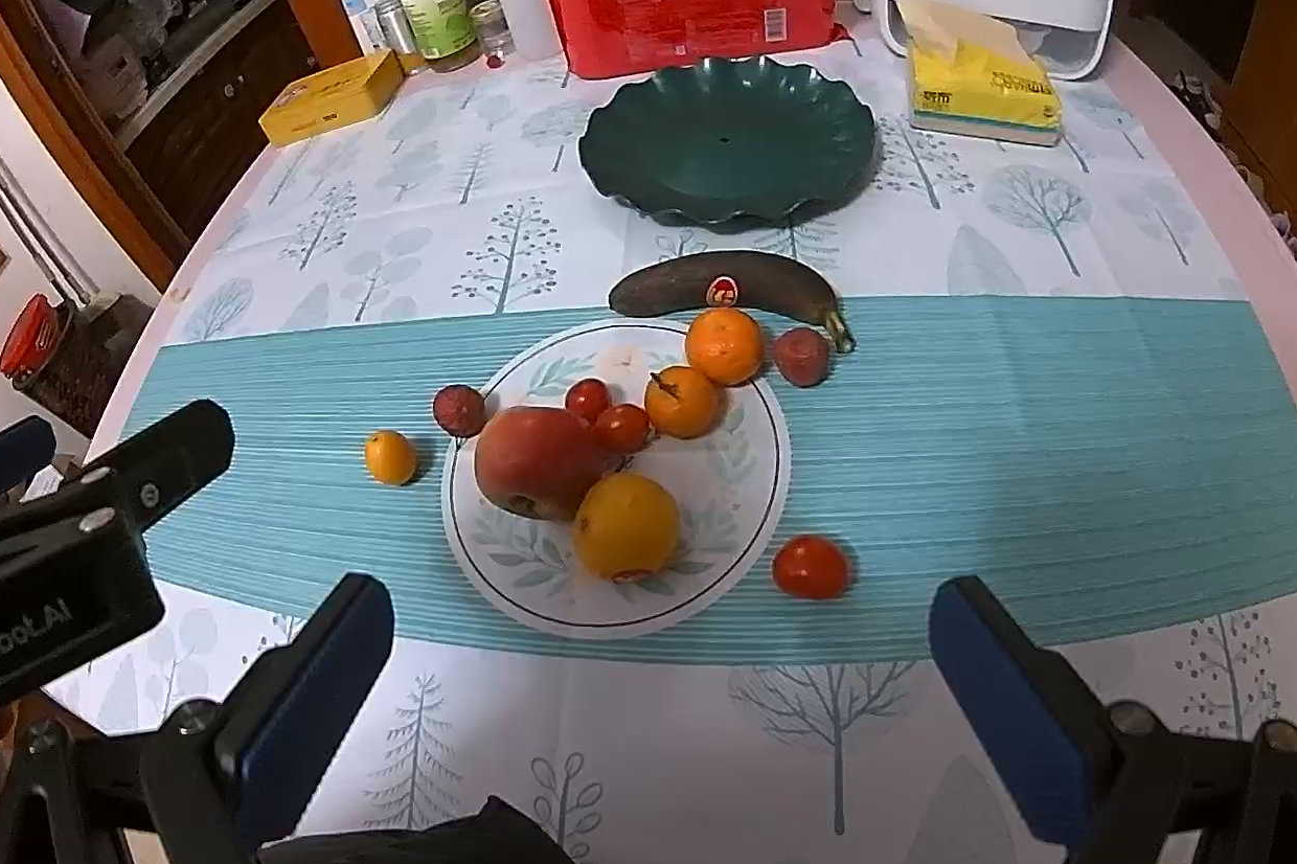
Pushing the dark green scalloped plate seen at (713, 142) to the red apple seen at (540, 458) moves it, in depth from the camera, closer
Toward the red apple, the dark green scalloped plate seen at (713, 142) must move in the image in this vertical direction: down.
